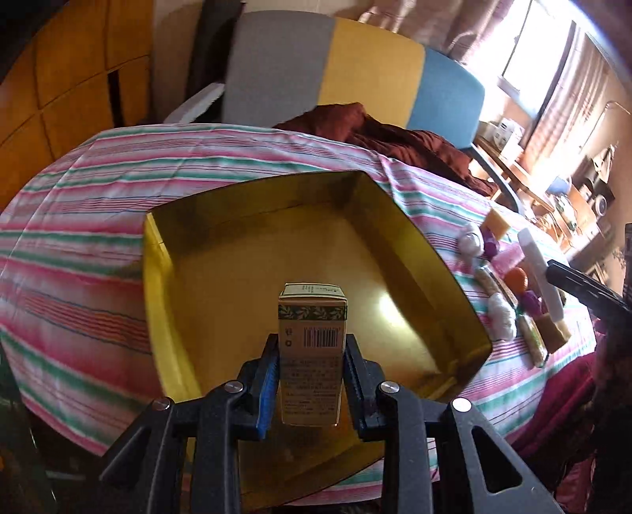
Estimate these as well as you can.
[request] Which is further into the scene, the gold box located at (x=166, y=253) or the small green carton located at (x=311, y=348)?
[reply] the gold box
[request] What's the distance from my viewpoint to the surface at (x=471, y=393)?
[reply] around 211 millimeters
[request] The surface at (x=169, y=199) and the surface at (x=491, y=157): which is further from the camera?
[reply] the surface at (x=491, y=157)
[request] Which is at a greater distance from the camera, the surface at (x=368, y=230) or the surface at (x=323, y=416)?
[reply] the surface at (x=368, y=230)
